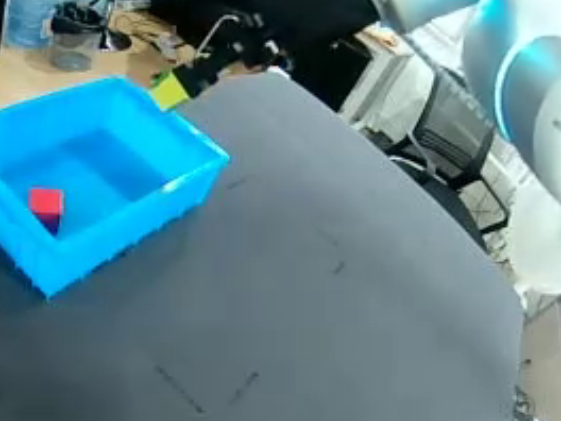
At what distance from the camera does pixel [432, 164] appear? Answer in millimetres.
roughly 1596 millimetres

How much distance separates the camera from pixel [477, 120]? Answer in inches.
roughly 78.8 inches

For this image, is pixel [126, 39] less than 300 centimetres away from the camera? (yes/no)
yes

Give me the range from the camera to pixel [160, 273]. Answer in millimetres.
roughly 393 millimetres

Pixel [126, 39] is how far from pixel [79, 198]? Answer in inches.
roughly 84.6 inches

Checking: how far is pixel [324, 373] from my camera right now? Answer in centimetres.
roughly 41.1 centimetres

